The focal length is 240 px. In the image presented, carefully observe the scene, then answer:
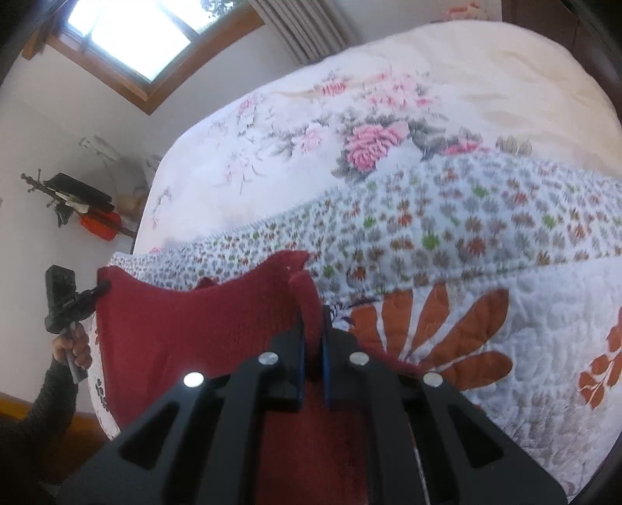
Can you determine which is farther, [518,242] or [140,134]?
[140,134]

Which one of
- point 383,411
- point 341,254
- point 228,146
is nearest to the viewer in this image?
point 383,411

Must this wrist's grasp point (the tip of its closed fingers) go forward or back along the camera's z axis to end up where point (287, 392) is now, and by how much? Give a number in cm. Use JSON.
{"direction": "back", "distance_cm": 6.2}

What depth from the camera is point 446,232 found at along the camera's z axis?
16.4cm

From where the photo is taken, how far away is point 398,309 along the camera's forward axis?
6.99 inches

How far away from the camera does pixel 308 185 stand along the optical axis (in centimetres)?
49.0

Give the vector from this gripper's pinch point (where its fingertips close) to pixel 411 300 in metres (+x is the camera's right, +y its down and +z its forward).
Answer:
(0.076, -0.002, 0.045)

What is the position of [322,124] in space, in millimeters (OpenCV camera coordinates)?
(25, -335, 547)

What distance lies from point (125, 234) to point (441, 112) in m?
2.855

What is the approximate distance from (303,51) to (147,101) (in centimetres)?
147.8

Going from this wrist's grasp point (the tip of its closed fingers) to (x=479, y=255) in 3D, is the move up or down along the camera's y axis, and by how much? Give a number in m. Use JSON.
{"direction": "up", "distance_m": 0.037}

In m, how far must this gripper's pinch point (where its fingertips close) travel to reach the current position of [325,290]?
0.110

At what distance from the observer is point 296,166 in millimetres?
537

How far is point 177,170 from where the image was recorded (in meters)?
1.009

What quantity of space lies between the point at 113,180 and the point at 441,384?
10.562ft

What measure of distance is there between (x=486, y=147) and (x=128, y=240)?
116.98 inches

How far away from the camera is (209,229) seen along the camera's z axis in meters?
0.641

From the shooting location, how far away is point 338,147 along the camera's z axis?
48.2 cm

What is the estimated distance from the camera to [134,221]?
2.164m

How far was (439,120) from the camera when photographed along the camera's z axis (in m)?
0.355

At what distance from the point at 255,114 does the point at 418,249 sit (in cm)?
83.5

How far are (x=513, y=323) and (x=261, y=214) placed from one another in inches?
20.17

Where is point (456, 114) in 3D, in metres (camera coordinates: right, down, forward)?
(0.276, -0.273, 0.337)

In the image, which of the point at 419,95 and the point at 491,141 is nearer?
the point at 491,141

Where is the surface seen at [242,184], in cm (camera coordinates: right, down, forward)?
(-19.7, -20.0, 63.0)

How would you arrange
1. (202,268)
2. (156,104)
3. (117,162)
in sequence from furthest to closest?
(117,162) > (156,104) > (202,268)

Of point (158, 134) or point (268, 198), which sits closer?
point (268, 198)
